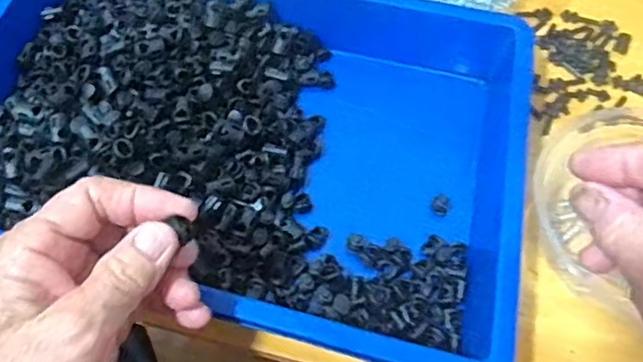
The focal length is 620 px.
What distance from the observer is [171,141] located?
1.271ft

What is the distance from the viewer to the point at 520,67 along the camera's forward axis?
0.414m

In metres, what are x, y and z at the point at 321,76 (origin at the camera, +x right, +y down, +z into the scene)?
(-0.001, -0.079, 0.460)

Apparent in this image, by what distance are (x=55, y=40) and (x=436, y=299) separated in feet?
1.022

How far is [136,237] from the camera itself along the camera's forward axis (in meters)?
0.273

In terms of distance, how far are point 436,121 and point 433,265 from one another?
0.387 ft

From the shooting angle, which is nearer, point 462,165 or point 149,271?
point 149,271

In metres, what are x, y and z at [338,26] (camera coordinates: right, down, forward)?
(0.012, -0.118, 0.466)

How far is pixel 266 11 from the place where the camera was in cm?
44.6

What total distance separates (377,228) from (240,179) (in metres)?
0.099

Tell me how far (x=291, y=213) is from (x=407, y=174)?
0.094 metres

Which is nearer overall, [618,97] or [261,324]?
[261,324]

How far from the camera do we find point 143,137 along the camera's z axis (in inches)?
14.89

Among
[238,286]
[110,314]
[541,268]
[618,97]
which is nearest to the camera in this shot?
[110,314]

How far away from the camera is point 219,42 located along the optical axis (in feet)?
1.398

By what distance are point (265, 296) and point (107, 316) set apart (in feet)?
0.440

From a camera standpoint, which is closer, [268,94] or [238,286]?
[238,286]

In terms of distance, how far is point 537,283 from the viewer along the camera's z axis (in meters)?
0.400

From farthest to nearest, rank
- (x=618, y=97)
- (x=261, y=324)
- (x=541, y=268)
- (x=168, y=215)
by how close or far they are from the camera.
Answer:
(x=618, y=97) > (x=541, y=268) > (x=261, y=324) > (x=168, y=215)

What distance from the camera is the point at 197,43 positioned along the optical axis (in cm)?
41.6

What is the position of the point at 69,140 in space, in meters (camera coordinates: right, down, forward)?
(-0.162, -0.026, 0.383)

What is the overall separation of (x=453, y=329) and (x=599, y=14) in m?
0.303

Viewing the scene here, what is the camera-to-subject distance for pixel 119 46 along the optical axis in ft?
1.318
